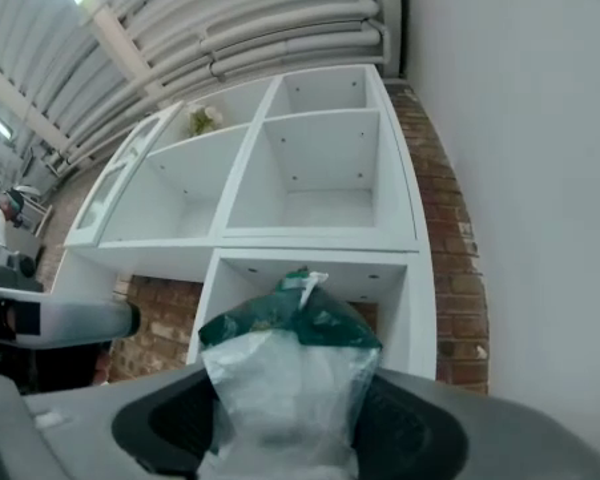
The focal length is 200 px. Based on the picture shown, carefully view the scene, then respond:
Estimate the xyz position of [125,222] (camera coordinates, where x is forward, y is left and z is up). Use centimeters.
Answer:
(49.0, 52.6, 6.5)

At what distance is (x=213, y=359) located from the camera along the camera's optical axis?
71 millimetres

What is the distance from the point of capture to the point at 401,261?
0.23 m

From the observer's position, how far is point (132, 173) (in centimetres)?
51.1

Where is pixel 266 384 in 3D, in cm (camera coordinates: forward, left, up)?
(7.0, 1.3, -6.0)

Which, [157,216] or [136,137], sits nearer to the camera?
[157,216]

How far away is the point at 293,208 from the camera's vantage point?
2.089 feet

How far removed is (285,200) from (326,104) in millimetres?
405

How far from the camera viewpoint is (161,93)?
1211 millimetres

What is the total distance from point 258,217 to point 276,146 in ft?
0.69

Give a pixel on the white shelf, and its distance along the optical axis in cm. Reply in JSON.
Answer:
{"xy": [313, 176], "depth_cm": 59.6}

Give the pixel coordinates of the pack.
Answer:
(290, 370)

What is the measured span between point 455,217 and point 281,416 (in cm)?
77.6

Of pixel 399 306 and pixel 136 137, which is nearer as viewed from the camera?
pixel 399 306

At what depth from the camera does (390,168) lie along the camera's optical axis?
1.115 feet

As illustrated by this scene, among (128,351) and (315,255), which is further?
(128,351)

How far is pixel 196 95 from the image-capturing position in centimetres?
128.1

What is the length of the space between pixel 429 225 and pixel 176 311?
3.023 feet

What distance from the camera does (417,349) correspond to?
0.18 m
